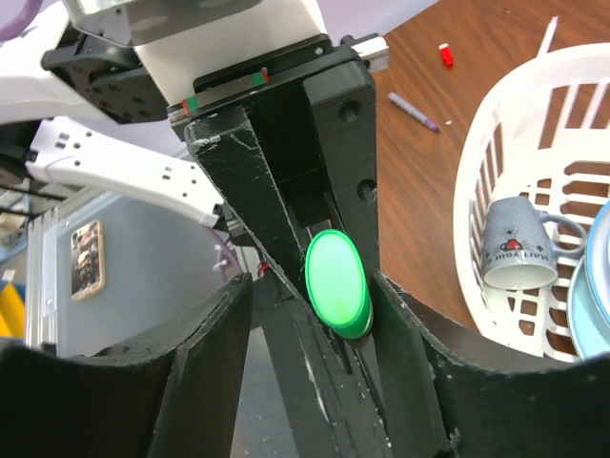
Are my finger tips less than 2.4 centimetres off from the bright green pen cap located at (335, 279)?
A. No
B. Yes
A
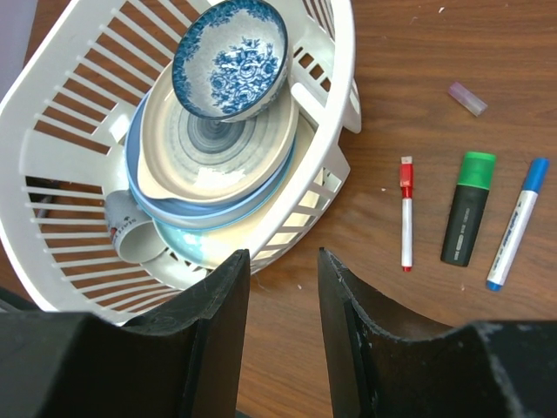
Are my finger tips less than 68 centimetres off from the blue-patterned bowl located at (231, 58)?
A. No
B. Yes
B
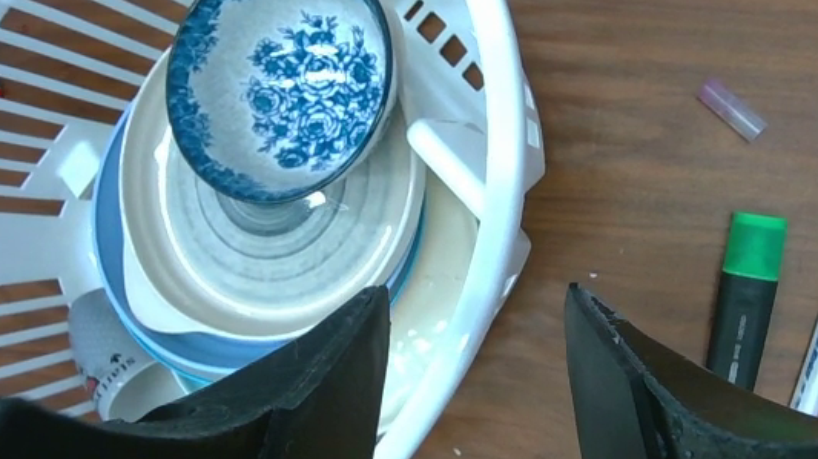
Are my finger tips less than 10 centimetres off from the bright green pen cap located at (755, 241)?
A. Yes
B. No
B
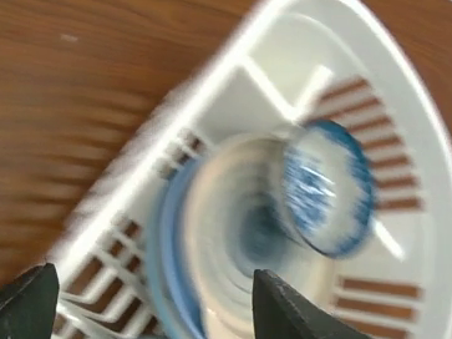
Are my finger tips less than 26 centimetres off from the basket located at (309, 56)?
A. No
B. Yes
A
